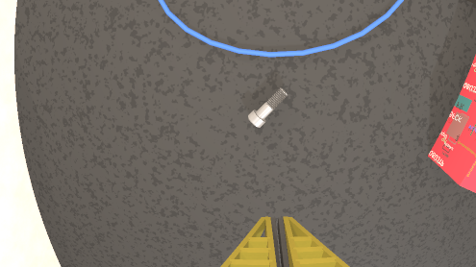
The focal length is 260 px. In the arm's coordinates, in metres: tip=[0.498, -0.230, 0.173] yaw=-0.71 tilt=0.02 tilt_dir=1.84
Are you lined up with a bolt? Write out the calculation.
Bolt: at (266, 109)
Going straight down, the gripper lands at: (267, 119)
Offset right in the picture: about -0.001 m
Offset up in the picture: about 0.011 m
Picture right, in the arm's axes = (cos(yaw), sin(yaw)) = (cos(-0.71), sin(-0.71)) = (0.758, -0.652)
Picture up, in the arm's axes = (-sin(yaw), cos(yaw)) = (0.652, 0.758)
Move = offset right * picture right + offset up * picture up = -0.001 * (0.758, -0.652) + 0.011 * (0.652, 0.758) = (0.006, 0.009) m
Target = tip + move = (0.498, -0.230) + (0.006, 0.009) = (0.504, -0.221) m
Distance to move = sqrt(0.006^2 + 0.009^2) = 0.011 m
Lined up (within 0.02 m)? 0.011 < 0.02, so yes
